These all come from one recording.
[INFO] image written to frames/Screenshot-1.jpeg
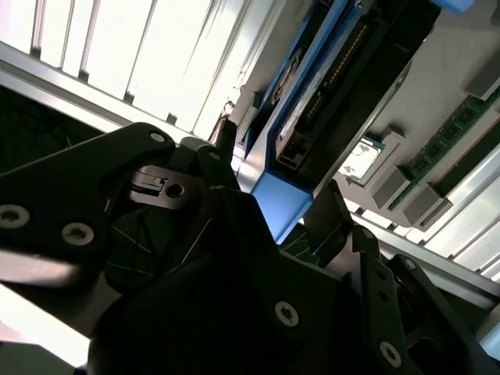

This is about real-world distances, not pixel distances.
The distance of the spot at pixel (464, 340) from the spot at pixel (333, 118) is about 8 cm.
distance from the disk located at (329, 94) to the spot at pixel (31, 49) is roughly 26 cm
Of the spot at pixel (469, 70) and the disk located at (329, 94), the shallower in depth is the disk located at (329, 94).
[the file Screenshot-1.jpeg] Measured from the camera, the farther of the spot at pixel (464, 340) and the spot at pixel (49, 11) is the spot at pixel (49, 11).
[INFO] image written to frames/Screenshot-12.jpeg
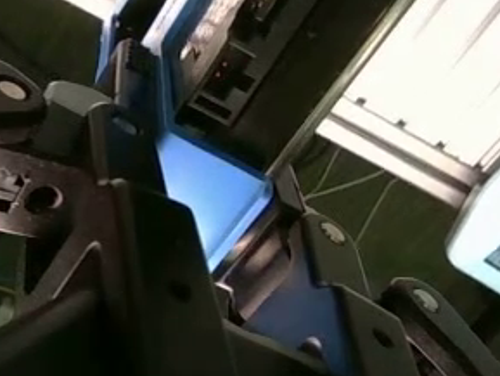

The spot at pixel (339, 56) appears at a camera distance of 13 cm.
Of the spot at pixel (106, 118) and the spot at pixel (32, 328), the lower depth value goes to the spot at pixel (32, 328).
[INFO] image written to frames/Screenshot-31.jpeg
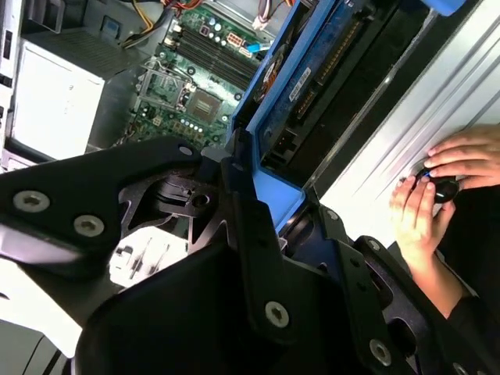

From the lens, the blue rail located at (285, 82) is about 15 cm away.
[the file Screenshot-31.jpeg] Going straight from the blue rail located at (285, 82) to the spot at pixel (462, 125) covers 46 cm.
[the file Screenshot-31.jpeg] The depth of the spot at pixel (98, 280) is 7 cm.
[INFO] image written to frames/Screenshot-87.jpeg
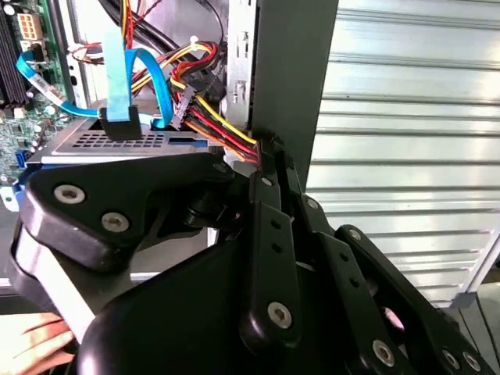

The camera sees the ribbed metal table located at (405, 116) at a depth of 36 cm.
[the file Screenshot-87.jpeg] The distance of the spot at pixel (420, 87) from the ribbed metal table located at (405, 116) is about 4 cm.
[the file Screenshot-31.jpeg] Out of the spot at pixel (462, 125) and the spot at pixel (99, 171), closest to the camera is the spot at pixel (99, 171).
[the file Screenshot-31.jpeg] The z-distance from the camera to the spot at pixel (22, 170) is 7 cm.
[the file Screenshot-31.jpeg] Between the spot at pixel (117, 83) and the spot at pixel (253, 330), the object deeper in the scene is the spot at pixel (117, 83).
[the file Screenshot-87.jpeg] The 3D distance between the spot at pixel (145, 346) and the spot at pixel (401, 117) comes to 38 cm.
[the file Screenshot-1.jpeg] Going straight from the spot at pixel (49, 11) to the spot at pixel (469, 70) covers 32 cm.
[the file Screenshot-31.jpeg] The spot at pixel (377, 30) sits 11 cm from the camera.
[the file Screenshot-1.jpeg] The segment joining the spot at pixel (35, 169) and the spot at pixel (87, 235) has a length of 2 cm.
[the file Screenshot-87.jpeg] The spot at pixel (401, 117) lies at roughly 36 cm from the camera.
